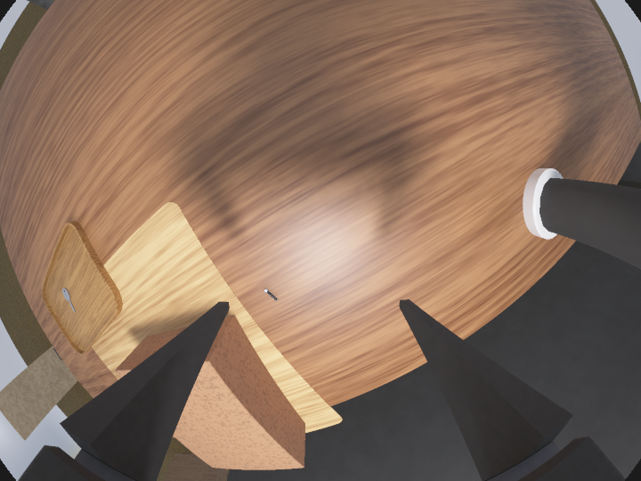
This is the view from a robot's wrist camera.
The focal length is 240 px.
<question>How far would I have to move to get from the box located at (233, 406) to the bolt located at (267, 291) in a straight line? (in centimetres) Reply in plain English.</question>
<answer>It comes to 11.9 cm.</answer>
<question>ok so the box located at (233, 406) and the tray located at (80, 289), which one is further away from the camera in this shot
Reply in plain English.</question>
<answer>The more distant is the tray.</answer>
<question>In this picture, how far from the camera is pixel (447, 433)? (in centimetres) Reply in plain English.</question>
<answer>I'd estimate 38.0 cm.</answer>
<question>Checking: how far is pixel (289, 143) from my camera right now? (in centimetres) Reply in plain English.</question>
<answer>I'd estimate 20.2 cm.</answer>
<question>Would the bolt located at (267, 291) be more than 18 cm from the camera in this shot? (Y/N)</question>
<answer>Y.</answer>
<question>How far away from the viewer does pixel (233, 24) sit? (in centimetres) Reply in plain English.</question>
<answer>The camera is 16.7 cm from pixel (233, 24).</answer>
